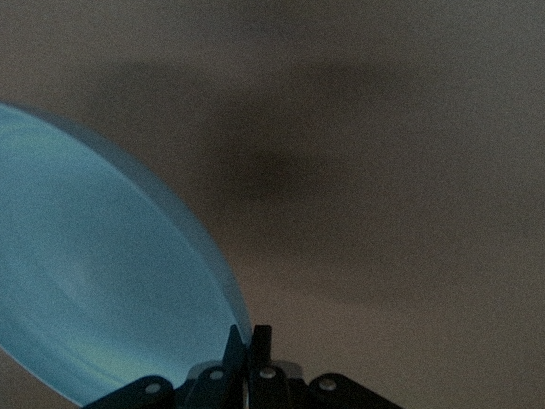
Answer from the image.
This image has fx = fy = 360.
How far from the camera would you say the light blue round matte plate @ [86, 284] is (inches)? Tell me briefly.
7.5 in, roughly.
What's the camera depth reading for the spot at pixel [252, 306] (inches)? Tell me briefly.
14.7 in from the camera.
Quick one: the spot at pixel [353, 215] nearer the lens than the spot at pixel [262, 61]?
no
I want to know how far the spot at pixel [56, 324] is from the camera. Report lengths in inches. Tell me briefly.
Maybe 7.8 in.
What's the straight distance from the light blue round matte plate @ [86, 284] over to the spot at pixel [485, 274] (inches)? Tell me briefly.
The distance is about 10.9 in.
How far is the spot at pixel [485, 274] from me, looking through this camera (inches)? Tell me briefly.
I'd say 10.8 in.
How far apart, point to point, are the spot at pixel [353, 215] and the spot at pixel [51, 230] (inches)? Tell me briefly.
7.9 in or so.
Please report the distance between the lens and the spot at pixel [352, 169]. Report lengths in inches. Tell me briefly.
Estimated at 10.4 in.
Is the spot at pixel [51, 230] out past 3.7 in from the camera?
yes
